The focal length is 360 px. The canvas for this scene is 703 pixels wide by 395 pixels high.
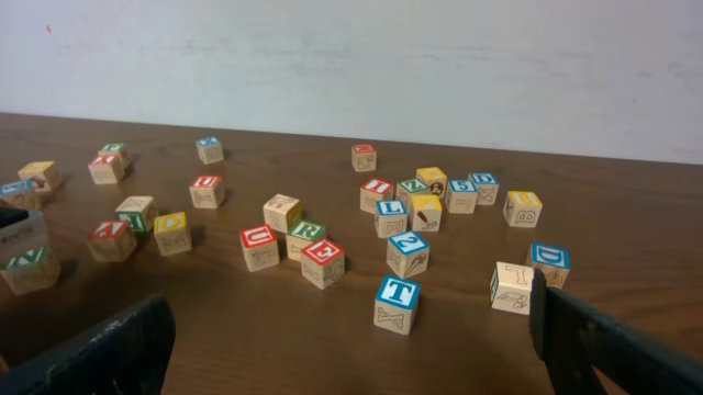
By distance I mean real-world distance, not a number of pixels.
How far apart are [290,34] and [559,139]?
1.513ft

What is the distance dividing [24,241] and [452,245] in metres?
0.362

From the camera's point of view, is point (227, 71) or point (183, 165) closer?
point (183, 165)

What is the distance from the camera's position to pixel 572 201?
1.498 feet

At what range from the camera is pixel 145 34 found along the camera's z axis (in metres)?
0.605

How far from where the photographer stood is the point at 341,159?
0.558 meters

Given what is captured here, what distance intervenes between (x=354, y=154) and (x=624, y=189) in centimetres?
37.6

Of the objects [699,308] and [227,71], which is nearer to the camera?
[699,308]

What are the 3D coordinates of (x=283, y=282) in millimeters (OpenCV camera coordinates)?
(-60, 82, 336)

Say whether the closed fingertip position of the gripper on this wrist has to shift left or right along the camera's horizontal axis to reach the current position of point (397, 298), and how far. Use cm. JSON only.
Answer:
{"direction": "right", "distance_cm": 3.9}

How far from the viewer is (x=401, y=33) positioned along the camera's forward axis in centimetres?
53.2

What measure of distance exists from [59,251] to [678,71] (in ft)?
2.638

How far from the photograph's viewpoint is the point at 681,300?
31.8 cm

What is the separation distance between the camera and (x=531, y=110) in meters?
0.553

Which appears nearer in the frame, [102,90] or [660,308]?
[660,308]

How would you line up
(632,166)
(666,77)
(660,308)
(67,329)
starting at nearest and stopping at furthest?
1. (67,329)
2. (660,308)
3. (666,77)
4. (632,166)

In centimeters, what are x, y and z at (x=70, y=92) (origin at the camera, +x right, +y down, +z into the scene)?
(-54.3, -20.3, 69.1)

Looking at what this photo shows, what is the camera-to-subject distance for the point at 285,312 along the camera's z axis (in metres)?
0.305

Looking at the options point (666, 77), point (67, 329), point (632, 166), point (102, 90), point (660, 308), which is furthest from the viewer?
point (102, 90)

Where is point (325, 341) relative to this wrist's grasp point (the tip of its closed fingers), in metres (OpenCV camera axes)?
(-0.017, 0.081, 0.187)

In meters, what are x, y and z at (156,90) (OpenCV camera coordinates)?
(-0.354, -0.196, 0.655)

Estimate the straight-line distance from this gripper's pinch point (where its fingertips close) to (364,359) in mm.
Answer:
195

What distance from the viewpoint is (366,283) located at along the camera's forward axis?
0.335 m

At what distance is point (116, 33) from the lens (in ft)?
2.014

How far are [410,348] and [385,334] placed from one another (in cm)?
2.3

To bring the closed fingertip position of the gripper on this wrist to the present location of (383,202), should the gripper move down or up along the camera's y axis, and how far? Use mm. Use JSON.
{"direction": "up", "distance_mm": 28}

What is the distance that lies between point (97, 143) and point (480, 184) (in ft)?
2.050
